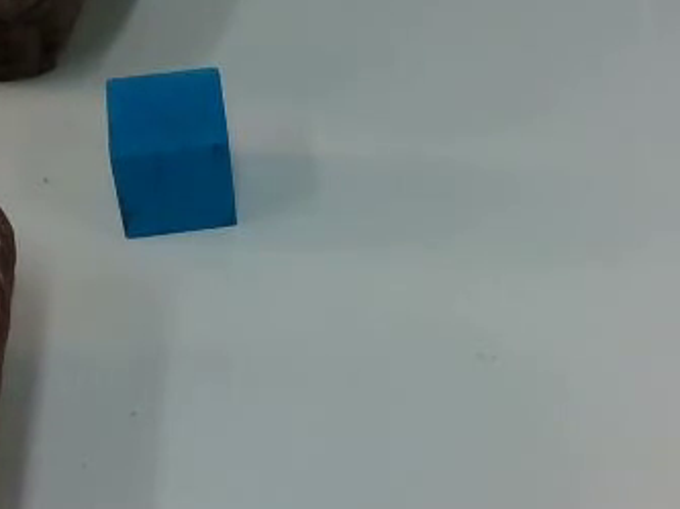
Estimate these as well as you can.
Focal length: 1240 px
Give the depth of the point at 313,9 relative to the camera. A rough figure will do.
64 cm, roughly.
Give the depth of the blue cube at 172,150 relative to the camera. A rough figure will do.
50 cm, roughly.
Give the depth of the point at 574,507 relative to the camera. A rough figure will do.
44 cm, roughly.
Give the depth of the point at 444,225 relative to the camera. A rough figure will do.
54 cm, roughly.
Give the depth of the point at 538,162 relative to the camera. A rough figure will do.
56 cm, roughly.
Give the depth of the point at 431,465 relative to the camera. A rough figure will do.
45 cm, roughly.
